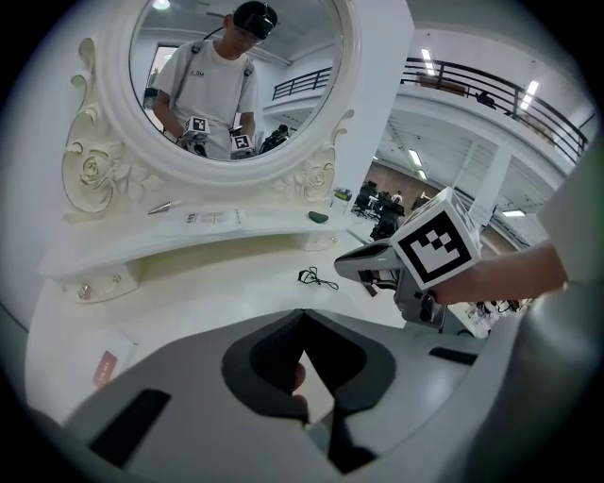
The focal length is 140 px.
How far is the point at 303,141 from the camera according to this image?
1.000 ft

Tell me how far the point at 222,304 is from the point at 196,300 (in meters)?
0.045

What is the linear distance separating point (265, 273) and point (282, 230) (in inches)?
3.89

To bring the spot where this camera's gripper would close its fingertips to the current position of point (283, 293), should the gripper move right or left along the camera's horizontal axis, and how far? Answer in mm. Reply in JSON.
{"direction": "left", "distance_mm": 44}

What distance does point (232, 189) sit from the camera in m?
0.281

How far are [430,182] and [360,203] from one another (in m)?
2.594

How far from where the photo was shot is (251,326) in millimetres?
77

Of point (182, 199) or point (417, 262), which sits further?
point (182, 199)

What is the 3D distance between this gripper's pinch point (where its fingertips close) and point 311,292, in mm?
187

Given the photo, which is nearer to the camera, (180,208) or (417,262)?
(417,262)

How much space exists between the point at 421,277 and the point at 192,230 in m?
0.305

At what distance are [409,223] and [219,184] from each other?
12.45 inches

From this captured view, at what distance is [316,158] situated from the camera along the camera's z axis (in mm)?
367

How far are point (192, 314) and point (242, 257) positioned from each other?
6.34 inches

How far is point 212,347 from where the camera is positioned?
5.3cm

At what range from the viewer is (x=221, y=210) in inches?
10.37

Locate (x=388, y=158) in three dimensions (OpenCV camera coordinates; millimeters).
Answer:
(2800, -2674, 3862)

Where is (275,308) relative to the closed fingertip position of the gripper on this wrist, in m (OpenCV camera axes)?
(-0.056, 0.066, 0.124)

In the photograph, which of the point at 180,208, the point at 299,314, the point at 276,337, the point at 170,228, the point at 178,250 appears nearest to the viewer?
the point at 276,337

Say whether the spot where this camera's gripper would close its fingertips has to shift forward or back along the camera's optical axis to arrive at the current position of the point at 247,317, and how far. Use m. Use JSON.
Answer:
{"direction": "forward", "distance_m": 0.096}

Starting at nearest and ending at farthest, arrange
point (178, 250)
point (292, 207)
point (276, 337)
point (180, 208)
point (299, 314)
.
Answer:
point (276, 337) → point (299, 314) → point (180, 208) → point (178, 250) → point (292, 207)

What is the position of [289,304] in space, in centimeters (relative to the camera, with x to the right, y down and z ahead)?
(-2.4, 11.8, 25.0)

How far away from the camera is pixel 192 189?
23.0cm

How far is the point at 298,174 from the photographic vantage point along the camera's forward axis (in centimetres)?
36.9

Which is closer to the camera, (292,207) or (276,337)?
(276,337)

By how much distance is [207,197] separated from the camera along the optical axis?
10.22 inches

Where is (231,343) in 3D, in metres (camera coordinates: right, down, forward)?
(-0.035, 0.052, 0.058)
